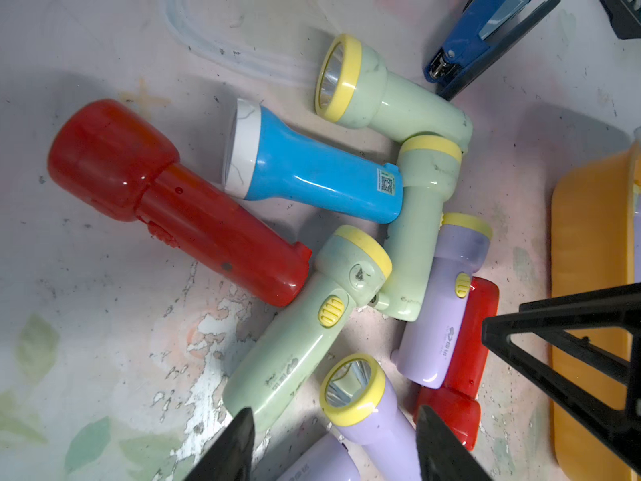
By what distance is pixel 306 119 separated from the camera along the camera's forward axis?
0.646 ft

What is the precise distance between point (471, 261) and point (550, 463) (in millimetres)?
277

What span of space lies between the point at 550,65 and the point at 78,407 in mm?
500

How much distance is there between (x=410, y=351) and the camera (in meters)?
0.19

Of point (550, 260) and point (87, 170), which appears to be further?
point (550, 260)

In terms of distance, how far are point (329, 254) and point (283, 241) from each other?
0.092 ft

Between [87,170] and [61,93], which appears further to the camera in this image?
[61,93]

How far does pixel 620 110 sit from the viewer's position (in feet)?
1.18

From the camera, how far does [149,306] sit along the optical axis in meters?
0.16

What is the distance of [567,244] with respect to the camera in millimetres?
263

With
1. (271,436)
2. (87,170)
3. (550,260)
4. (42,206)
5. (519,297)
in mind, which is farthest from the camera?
(550,260)

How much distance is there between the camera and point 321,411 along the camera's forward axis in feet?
0.62

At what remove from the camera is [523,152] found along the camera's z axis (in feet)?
0.92

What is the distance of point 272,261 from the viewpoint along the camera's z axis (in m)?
0.15

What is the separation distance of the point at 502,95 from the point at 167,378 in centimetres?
36.6

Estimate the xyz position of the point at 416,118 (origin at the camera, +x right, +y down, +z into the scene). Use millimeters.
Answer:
(68, -80, 190)

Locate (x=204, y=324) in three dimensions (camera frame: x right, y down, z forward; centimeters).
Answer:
(-7.1, 4.9, 16.7)

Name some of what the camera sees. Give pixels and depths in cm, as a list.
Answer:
- lilac flashlight (358, 399): 15.4 cm
- blue-and-black stapler (478, 41): 22.4 cm
